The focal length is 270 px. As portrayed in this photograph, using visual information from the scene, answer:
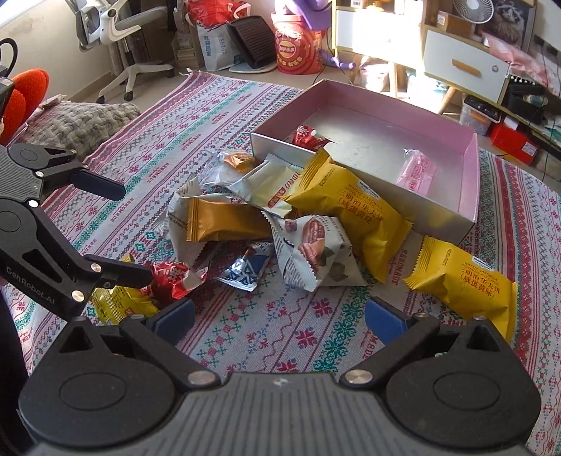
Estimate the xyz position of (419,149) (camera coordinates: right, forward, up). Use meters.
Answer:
(0.197, 0.330, 0.112)

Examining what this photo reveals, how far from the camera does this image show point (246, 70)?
1294mm

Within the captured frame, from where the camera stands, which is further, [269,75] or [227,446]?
[269,75]

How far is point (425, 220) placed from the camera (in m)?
0.23

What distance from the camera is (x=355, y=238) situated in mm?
216

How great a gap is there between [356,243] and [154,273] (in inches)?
6.79

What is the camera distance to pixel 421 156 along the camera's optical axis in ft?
0.90

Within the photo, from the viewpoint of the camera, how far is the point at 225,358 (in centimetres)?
18.4

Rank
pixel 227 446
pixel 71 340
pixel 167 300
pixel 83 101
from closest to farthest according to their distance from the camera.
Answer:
pixel 227 446 < pixel 71 340 < pixel 167 300 < pixel 83 101

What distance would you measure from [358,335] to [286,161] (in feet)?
0.62

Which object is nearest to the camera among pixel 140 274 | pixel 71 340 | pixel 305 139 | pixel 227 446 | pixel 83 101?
pixel 227 446

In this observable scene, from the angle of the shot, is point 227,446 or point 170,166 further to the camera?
point 170,166

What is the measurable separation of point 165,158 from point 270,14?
1.46 m

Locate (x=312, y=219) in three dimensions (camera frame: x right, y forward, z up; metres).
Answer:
(0.024, 0.202, 0.007)

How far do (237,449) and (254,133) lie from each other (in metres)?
0.29

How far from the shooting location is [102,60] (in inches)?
59.46

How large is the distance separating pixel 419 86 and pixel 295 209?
116.7 cm

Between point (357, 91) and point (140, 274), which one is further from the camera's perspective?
point (357, 91)

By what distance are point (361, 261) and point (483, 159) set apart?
300 mm

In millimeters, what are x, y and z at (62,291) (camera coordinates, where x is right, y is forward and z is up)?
(-106, 95, -30)

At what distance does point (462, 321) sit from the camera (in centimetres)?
18.5

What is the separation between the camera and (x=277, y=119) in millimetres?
320

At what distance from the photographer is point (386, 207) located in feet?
0.69
